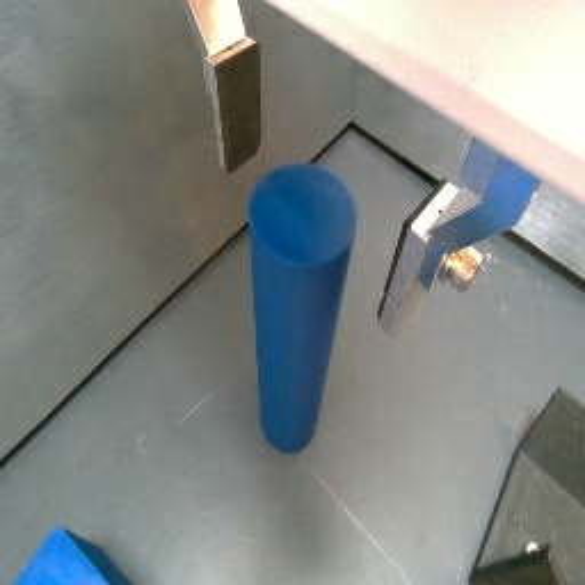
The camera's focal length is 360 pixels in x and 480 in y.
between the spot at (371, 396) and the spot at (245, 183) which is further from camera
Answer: the spot at (245, 183)
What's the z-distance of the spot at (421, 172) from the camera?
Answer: 37.3cm
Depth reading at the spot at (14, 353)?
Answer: 22.8cm
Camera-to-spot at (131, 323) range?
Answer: 27.0cm
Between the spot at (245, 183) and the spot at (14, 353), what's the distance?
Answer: 19.8cm
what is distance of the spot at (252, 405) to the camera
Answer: 25.6cm
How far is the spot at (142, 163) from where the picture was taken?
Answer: 27.0cm
